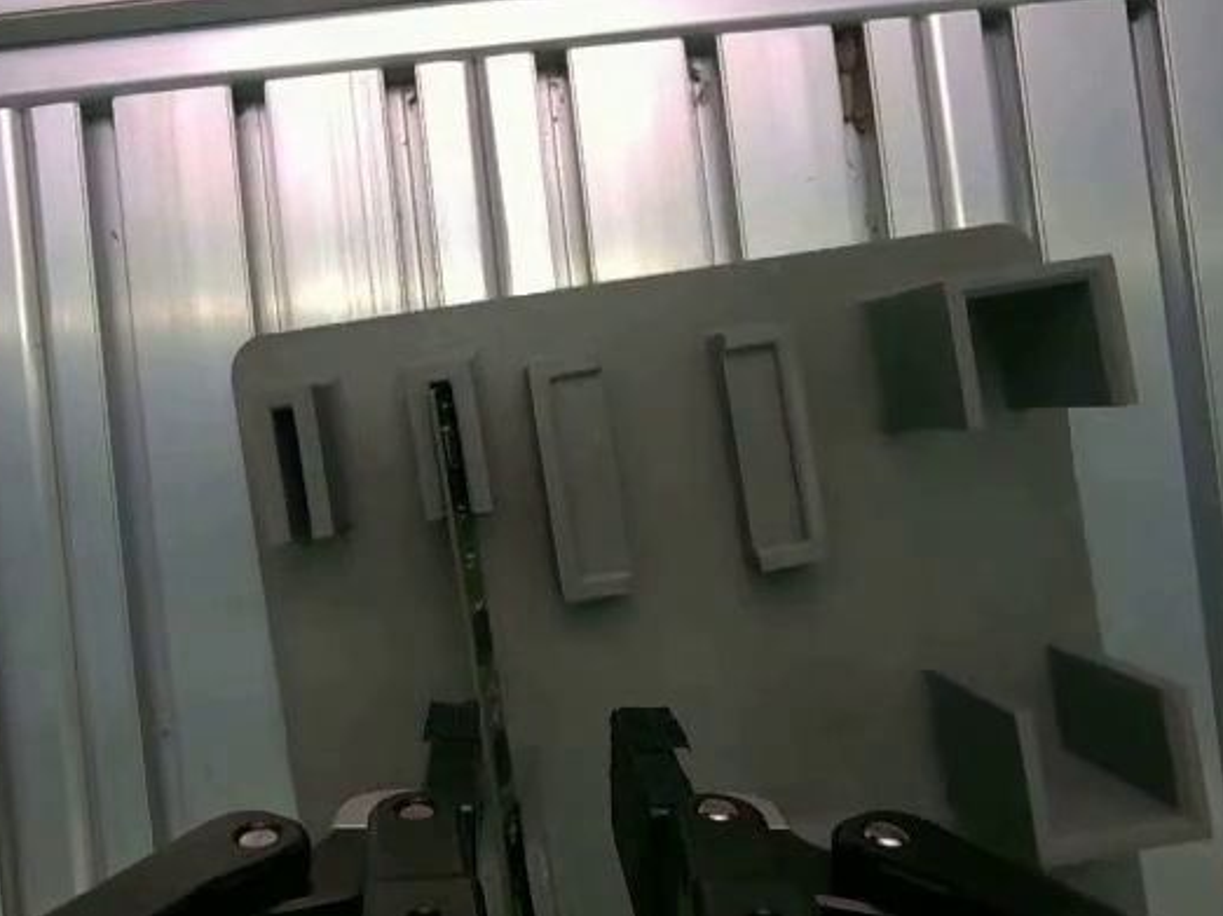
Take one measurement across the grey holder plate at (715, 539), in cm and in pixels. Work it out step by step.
Real size ≈ 20.5 cm
Edges: (277, 658), (1081, 536)
Size in pixels = √((1081 − 277)² + (658 − 536)²) = 813 px
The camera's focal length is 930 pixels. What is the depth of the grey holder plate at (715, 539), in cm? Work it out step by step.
Distance = focal length × real size ÷ size in pixels = 930 × 20.5 ÷ 813 = 23.5 cm
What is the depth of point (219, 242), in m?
0.241
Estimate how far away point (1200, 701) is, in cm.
24.0
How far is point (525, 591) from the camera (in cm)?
22.9
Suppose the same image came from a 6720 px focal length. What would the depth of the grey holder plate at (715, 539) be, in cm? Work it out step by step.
Distance = focal length × real size ÷ size in pixels = 6720 × 20.5 ÷ 813 = 169.4 cm
